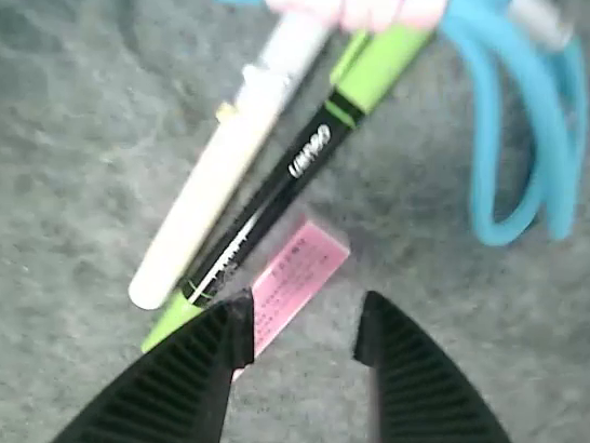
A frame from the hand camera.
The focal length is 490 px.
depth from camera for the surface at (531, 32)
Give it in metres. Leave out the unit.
0.110
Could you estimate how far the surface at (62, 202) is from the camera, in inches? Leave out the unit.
5.8
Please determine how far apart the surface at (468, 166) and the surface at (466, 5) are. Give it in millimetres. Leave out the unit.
59
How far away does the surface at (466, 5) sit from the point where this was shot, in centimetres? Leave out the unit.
9.3
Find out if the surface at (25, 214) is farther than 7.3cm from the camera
Yes
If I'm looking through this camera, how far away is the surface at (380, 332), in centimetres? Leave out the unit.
11.3
